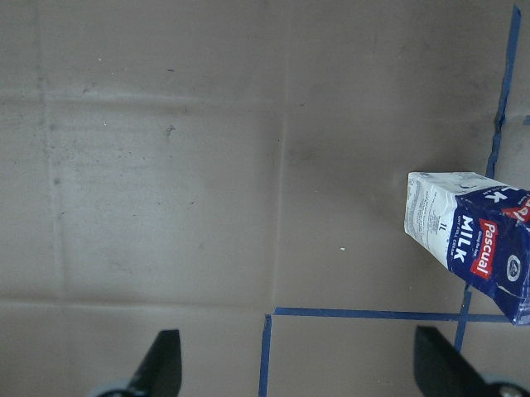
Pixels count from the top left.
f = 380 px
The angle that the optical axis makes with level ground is 77°.
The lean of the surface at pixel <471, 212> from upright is 7°.
